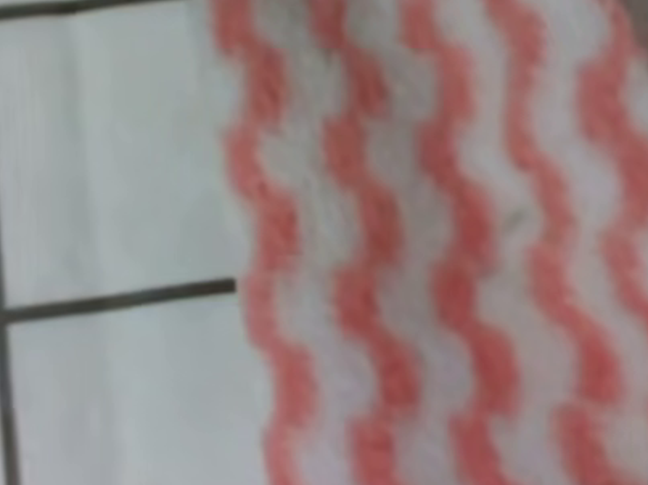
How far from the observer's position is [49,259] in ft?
0.51

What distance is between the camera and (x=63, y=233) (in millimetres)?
156

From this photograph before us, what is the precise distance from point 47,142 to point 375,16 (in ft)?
0.18

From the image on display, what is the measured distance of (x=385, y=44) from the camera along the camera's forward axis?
0.512 ft

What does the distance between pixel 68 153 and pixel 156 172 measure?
15 mm

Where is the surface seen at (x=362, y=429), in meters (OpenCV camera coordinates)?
(0.006, 0.028, 0.144)

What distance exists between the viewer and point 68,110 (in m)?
0.16

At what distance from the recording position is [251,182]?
149 millimetres

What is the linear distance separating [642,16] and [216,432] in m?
0.10

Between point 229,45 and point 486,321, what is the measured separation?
5.9 centimetres

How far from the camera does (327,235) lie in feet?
0.48

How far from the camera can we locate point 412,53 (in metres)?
0.16

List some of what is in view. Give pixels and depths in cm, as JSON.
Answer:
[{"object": "towel", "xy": [478, 278], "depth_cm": 14.9}]

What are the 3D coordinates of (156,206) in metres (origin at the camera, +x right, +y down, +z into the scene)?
(-0.027, -0.006, 0.157)

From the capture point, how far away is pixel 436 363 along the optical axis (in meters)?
0.15
